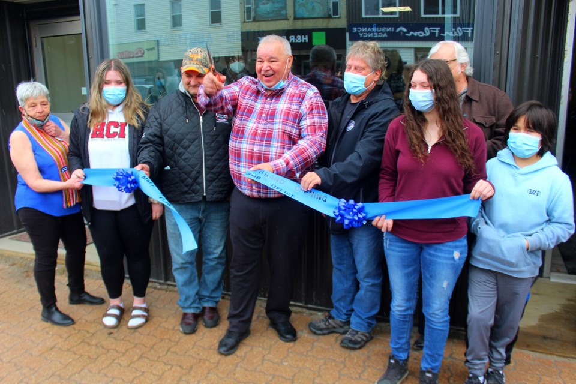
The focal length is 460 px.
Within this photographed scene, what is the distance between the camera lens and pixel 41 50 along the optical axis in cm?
575

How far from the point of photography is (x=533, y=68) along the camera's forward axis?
324 cm

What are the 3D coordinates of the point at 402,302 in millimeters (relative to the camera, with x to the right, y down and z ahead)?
(691, 666, 2781)

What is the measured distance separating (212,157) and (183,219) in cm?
50

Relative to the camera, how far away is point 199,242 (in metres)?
3.71

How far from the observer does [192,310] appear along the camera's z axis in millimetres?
3619

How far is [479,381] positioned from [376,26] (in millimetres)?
2551

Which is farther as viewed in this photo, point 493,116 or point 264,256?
point 264,256

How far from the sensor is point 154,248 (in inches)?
173

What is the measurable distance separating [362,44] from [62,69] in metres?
4.44

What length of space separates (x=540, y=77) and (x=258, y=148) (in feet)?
7.03

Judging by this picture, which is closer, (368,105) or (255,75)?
(368,105)

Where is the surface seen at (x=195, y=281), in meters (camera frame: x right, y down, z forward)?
(-0.73, 0.71, 3.62)

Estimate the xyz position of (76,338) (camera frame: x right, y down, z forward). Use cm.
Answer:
(-161, 112, 351)

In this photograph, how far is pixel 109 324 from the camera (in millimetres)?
3635

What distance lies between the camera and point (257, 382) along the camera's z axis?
2959 mm

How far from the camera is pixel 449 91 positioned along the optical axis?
248 cm

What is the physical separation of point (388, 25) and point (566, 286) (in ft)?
9.17

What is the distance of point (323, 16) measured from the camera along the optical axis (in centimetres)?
366

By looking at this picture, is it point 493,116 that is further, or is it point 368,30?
point 368,30

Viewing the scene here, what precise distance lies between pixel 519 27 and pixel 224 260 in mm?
2698
